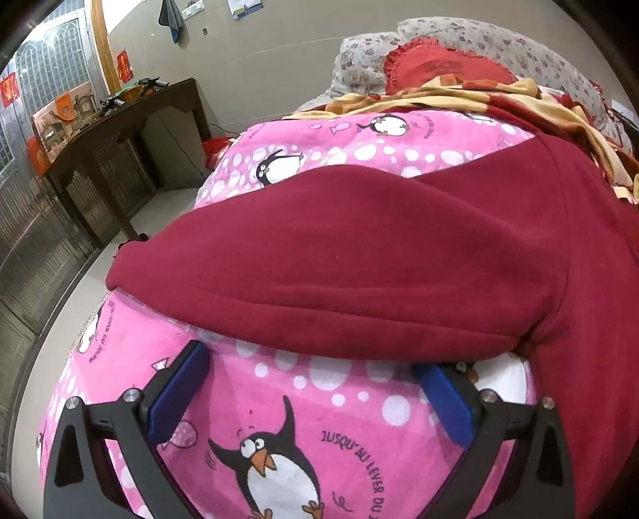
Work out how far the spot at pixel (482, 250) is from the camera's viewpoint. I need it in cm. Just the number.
9.8
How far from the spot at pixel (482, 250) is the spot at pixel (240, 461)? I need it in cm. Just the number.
14.5
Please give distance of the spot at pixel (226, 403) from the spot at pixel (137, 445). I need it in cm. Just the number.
5.0
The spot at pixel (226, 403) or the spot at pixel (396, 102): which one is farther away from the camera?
spot at pixel (396, 102)
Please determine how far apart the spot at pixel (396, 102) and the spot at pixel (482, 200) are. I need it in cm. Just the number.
17.3
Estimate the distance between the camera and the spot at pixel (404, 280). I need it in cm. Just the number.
10.3
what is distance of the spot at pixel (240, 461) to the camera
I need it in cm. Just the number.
7.5
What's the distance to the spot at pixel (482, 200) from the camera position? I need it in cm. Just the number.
12.5
